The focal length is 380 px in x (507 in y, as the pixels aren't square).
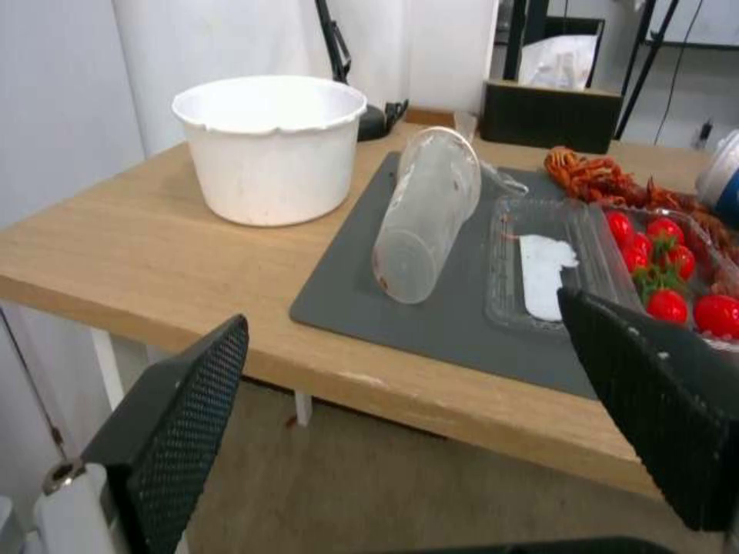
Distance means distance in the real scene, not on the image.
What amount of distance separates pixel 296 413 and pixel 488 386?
1065 mm

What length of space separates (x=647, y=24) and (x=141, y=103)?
246.1 cm

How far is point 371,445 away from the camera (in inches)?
45.98

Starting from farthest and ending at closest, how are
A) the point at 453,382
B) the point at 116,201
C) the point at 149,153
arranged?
1. the point at 149,153
2. the point at 116,201
3. the point at 453,382

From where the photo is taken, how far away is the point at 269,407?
49.44 inches

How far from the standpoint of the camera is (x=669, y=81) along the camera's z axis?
238.0 centimetres

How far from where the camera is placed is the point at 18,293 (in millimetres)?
342

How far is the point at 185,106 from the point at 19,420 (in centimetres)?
97.7

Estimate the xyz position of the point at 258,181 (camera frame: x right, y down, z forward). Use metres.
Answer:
(-0.115, -0.079, 0.391)

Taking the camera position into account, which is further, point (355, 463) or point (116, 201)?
point (355, 463)

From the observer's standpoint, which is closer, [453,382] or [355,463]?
[453,382]

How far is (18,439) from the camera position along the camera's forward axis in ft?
3.23

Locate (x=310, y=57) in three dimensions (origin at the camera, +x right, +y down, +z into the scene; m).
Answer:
(-0.130, -0.381, 0.845)

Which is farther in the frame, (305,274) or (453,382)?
(305,274)

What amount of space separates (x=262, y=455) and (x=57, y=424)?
0.58 meters

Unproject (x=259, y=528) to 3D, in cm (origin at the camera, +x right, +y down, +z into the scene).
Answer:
(-28.4, 48.7, 98.0)

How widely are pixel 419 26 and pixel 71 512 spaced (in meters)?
0.79

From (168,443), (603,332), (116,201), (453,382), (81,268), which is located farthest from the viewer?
(116,201)

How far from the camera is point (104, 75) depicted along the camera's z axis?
899 mm

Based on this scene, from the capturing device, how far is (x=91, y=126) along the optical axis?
35.14 inches

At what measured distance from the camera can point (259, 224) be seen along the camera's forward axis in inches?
16.59

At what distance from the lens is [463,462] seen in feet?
3.73

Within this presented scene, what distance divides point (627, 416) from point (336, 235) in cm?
34.7
